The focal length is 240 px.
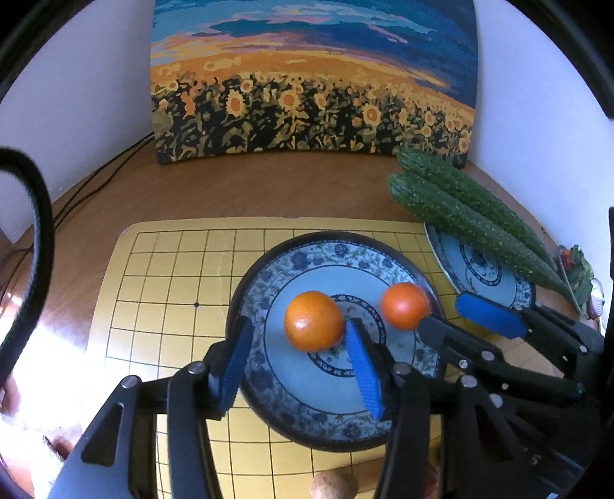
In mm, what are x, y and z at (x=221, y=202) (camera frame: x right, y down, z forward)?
(-72, -57, 211)

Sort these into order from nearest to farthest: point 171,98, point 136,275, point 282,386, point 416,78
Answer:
1. point 282,386
2. point 136,275
3. point 171,98
4. point 416,78

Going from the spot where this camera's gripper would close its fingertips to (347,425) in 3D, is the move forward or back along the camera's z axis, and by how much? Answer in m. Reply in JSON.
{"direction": "back", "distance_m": 0.022}

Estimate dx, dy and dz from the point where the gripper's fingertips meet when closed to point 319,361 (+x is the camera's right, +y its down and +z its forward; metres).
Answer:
(0.014, 0.025, 0.003)

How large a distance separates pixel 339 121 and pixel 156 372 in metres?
0.317

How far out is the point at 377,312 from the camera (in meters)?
0.155

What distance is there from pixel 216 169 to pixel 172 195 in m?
0.059

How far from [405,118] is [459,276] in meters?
0.231

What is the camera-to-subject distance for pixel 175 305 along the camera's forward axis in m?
0.147

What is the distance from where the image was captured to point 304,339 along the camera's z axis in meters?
0.118

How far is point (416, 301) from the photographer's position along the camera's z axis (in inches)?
5.18

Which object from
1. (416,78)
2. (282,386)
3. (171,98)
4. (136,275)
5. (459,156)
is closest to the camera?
(282,386)

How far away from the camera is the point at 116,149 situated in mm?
240

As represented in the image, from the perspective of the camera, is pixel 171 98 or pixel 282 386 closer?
pixel 282 386

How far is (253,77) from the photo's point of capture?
7.93 inches

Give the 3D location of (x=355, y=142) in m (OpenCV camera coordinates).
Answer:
(0.078, -0.158, 0.275)

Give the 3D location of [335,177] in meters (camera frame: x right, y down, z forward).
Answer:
(0.044, -0.095, 0.250)

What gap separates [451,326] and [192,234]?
0.641ft

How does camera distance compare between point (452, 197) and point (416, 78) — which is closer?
point (452, 197)

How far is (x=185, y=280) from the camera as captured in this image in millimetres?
159

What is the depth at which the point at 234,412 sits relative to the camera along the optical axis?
114mm

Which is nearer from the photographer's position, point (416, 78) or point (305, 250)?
point (305, 250)

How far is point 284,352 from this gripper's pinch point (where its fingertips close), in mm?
21

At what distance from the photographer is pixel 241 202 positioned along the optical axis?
0.700ft

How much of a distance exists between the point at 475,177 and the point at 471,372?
0.415m

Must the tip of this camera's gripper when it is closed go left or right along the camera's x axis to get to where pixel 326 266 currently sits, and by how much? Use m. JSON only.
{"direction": "right", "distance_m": 0.022}

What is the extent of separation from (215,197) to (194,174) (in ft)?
0.174
